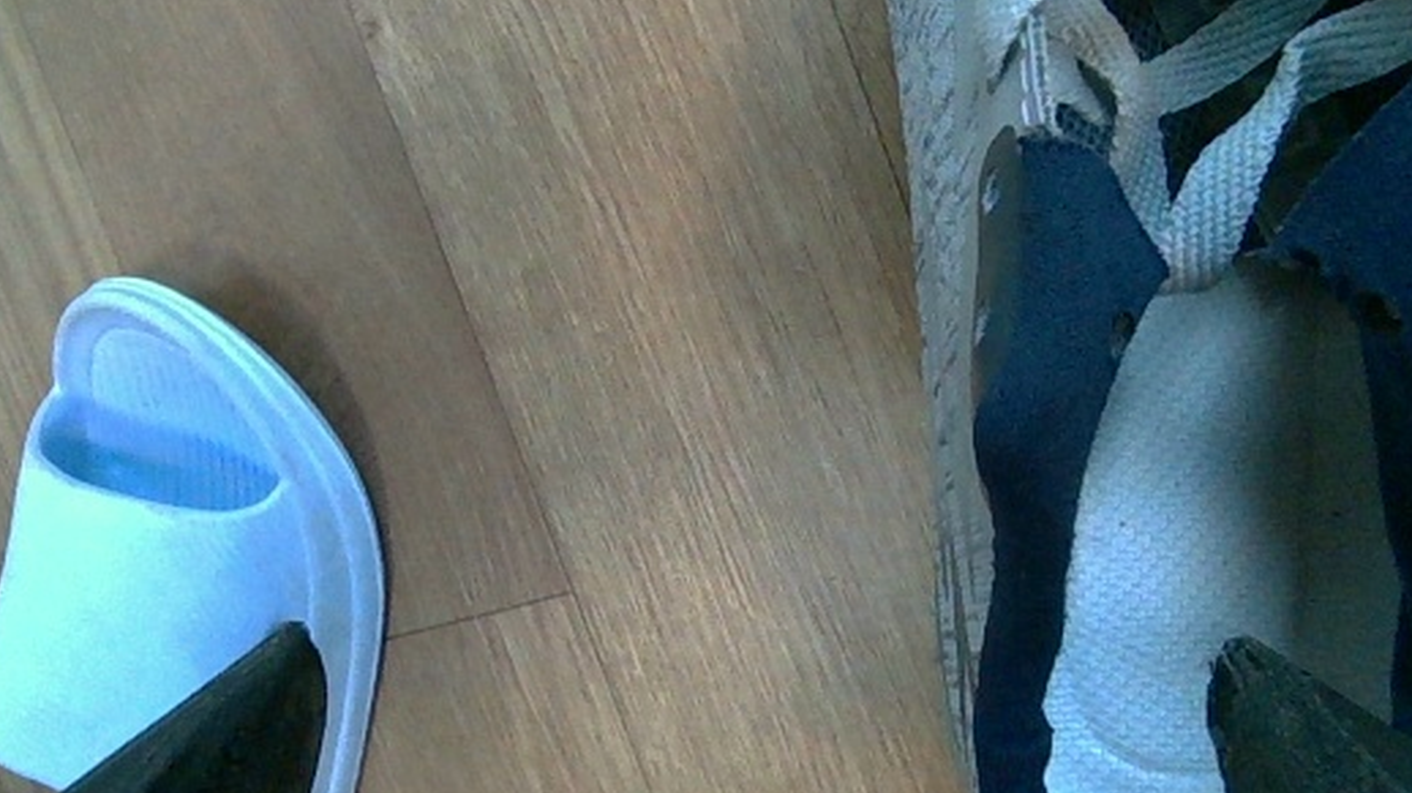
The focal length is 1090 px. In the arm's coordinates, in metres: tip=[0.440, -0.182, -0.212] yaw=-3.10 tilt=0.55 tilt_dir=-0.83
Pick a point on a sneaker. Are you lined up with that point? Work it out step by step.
Sneaker: at (1214, 440)
Going straight down, the gripper lands at: (929, 474)
Error right in the image ≈ 0.048 m
Error up in the image ≈ 0.015 m
Image right, in the arm's axes = (cos(yaw), sin(yaw)) = (cos(-3.10), sin(-3.10)) = (-0.999, -0.042)
Image up, in the arm's axes = (-sin(yaw), cos(yaw)) = (0.042, -0.999)
Move = error right × image right + error up × image up = 0.048 × (-0.999, -0.042) + 0.015 × (0.042, -0.999) = (-0.047, -0.017) m
New position = tip + move = (0.440, -0.182) + (-0.047, -0.017) = (0.393, -0.199) m
Distance to move = √((-0.047)² + (-0.017)²) = 0.050 m
Lined up (within 0.02 m)? 0.050 ≥ 0.02, so no
